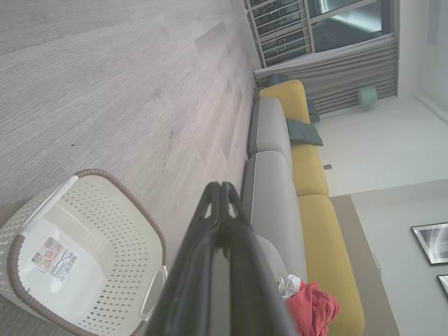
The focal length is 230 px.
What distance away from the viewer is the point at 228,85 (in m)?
2.093

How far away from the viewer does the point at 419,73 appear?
145.45 inches

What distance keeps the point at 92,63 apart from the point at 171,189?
50.2 cm

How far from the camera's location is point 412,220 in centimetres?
248.1

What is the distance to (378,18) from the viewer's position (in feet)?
12.626

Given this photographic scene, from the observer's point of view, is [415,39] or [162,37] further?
[415,39]

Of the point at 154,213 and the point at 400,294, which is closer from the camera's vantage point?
the point at 154,213

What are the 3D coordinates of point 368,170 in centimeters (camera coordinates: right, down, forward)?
(179.7, 3.7, 279.3)

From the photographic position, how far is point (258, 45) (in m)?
4.093

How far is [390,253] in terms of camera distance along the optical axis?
2304mm

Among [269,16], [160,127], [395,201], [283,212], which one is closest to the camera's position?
[160,127]

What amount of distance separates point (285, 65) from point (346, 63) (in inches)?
40.28

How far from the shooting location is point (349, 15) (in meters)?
3.857

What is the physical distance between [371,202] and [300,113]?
1496 millimetres

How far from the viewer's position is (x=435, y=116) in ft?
10.647

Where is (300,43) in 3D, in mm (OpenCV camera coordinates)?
(1440, -2348, 4117)

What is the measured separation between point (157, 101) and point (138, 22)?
13.35 inches
